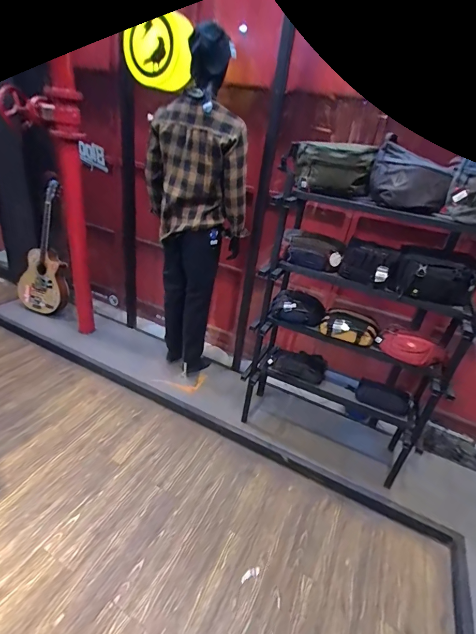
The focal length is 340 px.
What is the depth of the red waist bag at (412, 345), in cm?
150.9
